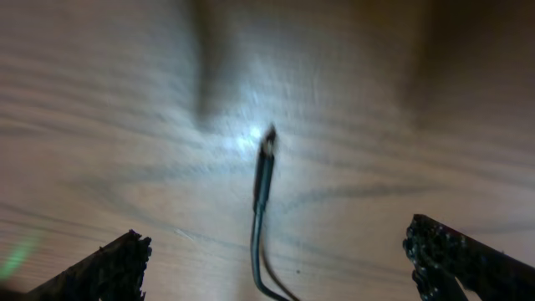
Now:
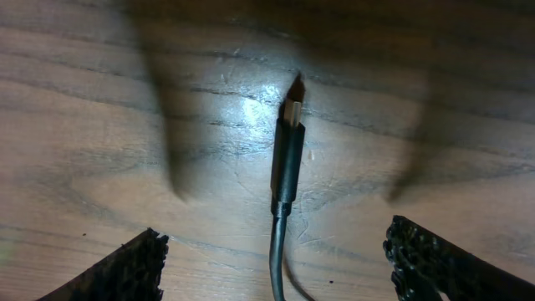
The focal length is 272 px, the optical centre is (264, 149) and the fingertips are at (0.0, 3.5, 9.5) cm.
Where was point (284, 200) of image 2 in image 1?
[261, 203]
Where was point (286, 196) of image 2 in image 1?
[262, 201]
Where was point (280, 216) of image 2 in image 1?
[257, 218]
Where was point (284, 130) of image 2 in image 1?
[262, 159]
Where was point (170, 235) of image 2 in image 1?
[177, 229]
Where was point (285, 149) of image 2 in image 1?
[262, 171]
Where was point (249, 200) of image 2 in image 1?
[238, 204]
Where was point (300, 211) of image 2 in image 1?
[274, 213]
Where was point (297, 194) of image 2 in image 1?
[271, 201]
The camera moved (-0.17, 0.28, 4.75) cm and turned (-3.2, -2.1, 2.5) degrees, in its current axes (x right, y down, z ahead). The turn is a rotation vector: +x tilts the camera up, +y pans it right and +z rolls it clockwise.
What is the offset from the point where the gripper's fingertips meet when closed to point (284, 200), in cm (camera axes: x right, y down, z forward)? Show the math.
Match in image 1: (261, 203)
Lens distortion: small
With the camera's turn undone = (261, 203) rotated by (3.2, 2.1, -2.5) degrees = (273, 187)
Shift in y = 187 − 200 = -13 px
Pixels from centre = 187 − 149 = 38 px
Depth = (focal length × move down − pixels from centre × move ahead) ÷ shift = (272 × 0.28 − 38 × 4.75) ÷ (-13) = (76.16 − 180.5) ÷ (-13) = -104.34 ÷ (-13) = 8.0 cm
Right of the camera = (x − centre x) × depth ÷ focal length = (284 − 264) × 8.0 ÷ 272 = 0.6 cm
Down from the camera = (y − centre y) × depth ÷ focal length = (200 − 149) × 8.0 ÷ 272 = 1.5 cm
From the fingertips = (right, down, depth) − fingertips = (0.6, 1.5, 8.0) − (0.0, 3.5, 9.5) = (0.6, -2.0, -1.5) cm
Is that point where the fingertips would close? no
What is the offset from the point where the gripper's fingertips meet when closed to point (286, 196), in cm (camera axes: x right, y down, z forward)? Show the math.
Match in image 1: (262, 201)
Lens distortion: small
With the camera's turn undone = (262, 201) rotated by (3.2, 2.1, -2.5) degrees = (274, 185)
Shift in x = 274 − 286 = -12 px
Pixels from centre = 274 − 264 = 10 px
Depth = (focal length × move right − pixels from centre × move ahead) ÷ shift = (272 × (-0.17) − 10 × 4.75) ÷ (-12) = (-46.24 − 47.5) ÷ (-12) = -93.74 ÷ (-12) = 7.8 cm
Right of the camera = (x − centre x) × depth ÷ focal length = (286 − 264) × 7.8 ÷ 272 = 0.6 cm
Down from the camera = (y − centre y) × depth ÷ focal length = (196 − 149) × 7.8 ÷ 272 = 1.3 cm
From the fingertips = (right, down, depth) − fingertips = (0.6, 1.3, 7.8) − (0.0, 3.5, 9.5) = (0.6, -2.2, -1.7) cm
Is that point where the fingertips would close? no
